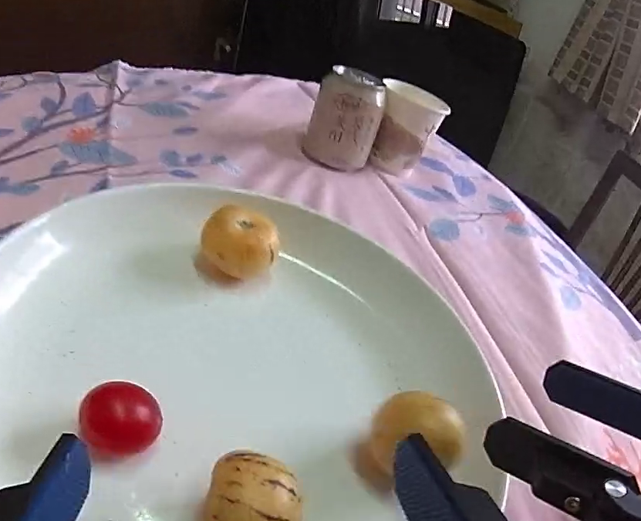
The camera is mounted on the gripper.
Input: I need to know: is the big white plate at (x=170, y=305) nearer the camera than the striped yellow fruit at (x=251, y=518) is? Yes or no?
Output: no
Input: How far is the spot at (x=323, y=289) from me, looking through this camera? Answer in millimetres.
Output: roughly 281 millimetres
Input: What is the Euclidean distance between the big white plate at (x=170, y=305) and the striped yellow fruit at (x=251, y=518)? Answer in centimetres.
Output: roughly 13.6 centimetres
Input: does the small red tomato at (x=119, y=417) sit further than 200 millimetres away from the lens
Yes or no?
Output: no
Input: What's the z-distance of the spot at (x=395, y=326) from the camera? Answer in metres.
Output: roughly 0.267 metres
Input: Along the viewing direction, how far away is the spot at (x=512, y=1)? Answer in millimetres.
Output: roughly 1464 millimetres
